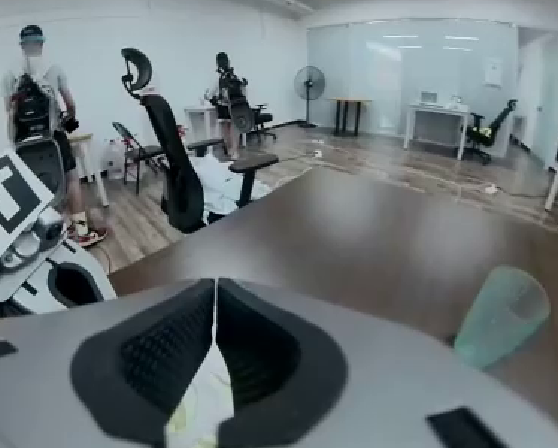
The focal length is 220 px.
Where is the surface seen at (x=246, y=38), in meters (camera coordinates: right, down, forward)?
(-0.415, -3.408, 3.255)

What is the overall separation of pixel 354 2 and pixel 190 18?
354.6cm

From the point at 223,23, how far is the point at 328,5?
2733 mm

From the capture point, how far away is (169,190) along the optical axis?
1.00 m

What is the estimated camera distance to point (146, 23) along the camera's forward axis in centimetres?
186.5

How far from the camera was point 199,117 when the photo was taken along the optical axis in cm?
311.4

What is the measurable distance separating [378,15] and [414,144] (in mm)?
2634

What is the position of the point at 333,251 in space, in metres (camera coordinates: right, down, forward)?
(0.094, 0.048, 0.408)

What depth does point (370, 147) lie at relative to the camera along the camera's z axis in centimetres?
375.0

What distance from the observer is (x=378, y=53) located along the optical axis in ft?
12.18

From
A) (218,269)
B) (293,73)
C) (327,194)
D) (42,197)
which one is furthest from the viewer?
(293,73)

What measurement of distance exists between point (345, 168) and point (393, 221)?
2618 millimetres

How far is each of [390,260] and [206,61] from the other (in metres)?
3.81

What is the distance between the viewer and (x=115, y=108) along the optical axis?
2.08 m

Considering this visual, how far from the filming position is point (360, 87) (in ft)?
13.95

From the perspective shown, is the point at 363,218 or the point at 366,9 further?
the point at 366,9

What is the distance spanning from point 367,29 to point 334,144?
8.645ft

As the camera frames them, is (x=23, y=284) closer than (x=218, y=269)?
Yes

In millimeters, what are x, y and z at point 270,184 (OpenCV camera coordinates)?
(-81, -429, 2470)

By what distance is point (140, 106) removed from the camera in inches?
92.18

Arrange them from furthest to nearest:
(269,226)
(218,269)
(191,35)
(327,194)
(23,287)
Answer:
(191,35)
(327,194)
(269,226)
(218,269)
(23,287)

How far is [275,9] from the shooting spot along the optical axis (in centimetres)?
349.2

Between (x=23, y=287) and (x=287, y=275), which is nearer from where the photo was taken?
(x=23, y=287)
